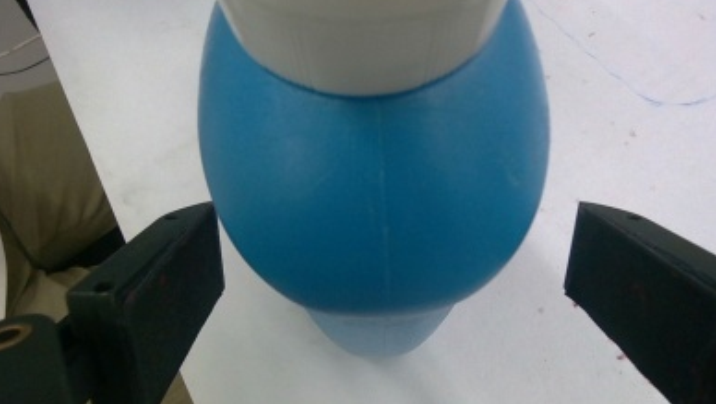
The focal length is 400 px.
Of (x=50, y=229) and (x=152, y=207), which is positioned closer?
(x=152, y=207)

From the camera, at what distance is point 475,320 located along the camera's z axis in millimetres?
201

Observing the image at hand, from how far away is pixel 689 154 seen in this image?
229 millimetres

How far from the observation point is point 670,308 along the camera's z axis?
68 mm

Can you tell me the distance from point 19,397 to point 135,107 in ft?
0.811

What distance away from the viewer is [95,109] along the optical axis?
0.258m

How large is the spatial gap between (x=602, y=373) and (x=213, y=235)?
0.630 feet

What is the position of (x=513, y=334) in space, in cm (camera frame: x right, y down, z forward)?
(7.6, 6.5, 19.7)

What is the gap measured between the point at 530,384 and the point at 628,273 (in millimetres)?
136

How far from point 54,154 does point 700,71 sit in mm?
530

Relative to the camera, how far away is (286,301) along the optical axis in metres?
0.208

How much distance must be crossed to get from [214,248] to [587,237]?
0.083m

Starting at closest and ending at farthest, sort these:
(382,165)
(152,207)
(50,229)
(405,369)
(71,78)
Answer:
1. (382,165)
2. (405,369)
3. (152,207)
4. (71,78)
5. (50,229)

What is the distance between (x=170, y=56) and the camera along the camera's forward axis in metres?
0.271

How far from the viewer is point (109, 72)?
0.881ft

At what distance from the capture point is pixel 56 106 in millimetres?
398

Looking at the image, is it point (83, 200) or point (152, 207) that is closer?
point (152, 207)

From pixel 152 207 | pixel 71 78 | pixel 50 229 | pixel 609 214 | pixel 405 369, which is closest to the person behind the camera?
pixel 609 214

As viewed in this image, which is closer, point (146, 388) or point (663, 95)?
point (146, 388)

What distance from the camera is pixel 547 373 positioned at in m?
0.190

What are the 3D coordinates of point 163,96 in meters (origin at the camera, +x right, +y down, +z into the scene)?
(-0.127, -0.069, 0.259)

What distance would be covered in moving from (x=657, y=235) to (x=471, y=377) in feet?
0.451

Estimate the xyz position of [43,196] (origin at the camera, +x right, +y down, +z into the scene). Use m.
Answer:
(-0.301, -0.005, 0.379)
